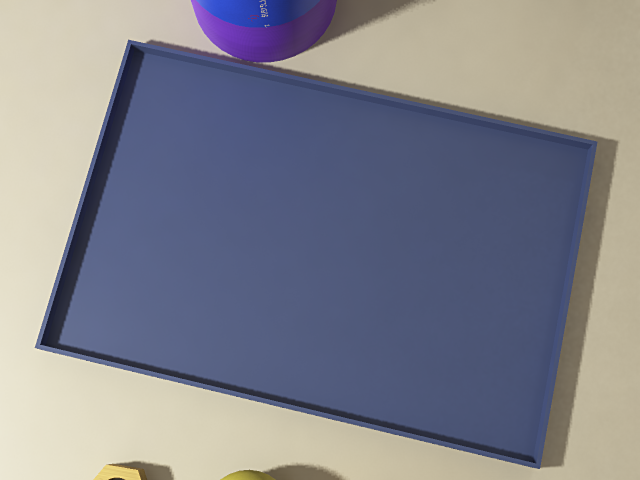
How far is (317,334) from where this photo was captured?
420 mm

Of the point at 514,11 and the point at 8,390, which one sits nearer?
the point at 8,390

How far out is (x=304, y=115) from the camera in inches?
17.49

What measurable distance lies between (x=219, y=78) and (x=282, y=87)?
1.29 inches

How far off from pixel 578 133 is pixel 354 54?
0.121m

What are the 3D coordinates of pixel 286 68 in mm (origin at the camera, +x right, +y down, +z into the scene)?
(-17, -88, 453)

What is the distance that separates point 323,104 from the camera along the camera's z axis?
446mm

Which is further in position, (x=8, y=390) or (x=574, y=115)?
(x=574, y=115)

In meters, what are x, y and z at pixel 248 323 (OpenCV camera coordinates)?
(-0.034, 0.040, 0.422)

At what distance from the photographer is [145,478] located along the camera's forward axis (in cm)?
40.6

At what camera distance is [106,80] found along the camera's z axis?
45.3cm

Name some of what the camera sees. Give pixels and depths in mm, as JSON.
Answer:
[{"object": "tray", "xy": [325, 252], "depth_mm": 429}]

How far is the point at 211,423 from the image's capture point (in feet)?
1.361

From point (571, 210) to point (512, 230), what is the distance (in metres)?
0.031

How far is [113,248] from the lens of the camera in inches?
16.94

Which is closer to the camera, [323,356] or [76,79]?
[323,356]

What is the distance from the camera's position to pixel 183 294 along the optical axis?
0.425 m

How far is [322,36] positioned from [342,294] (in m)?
0.136
